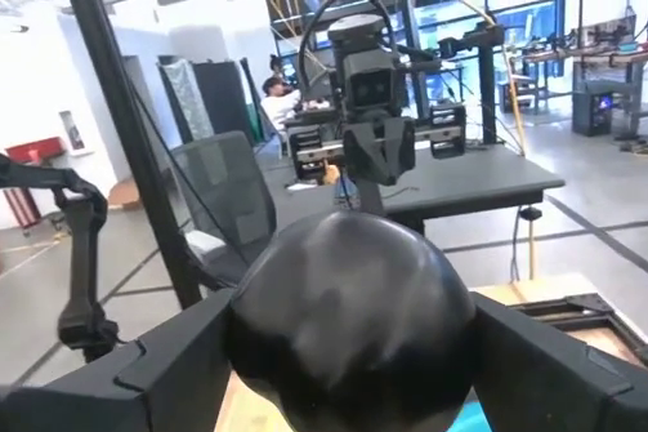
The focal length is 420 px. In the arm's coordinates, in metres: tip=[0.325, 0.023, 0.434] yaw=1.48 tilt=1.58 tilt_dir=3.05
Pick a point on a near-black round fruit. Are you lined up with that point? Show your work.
Near-black round fruit: pixel (351, 321)
Where the gripper would land if lowered straight down: (355, 306)
Error right in the image ≈ -0.001 m
Error up in the image ≈ -0.027 m
Image right, in the arm's axes = (cos(yaw), sin(yaw)) = (cos(1.48), sin(1.48)) = (0.091, 0.996)
Image up, in the arm's axes = (-sin(yaw), cos(yaw)) = (-0.996, 0.091)
Move = error right · image right + error up · image up = -0.001 · (0.091, 0.996) + (-0.027) · (-0.996, 0.091) = (0.027, -0.003) m
Target = tip + move = (0.325, 0.023) + (0.027, -0.003) = (0.352, 0.020) m
Distance to move = √(0.027² + (-0.003)²) = 0.027 m
Lined up (within 0.02 m)? 0.027 ≥ 0.02, so no
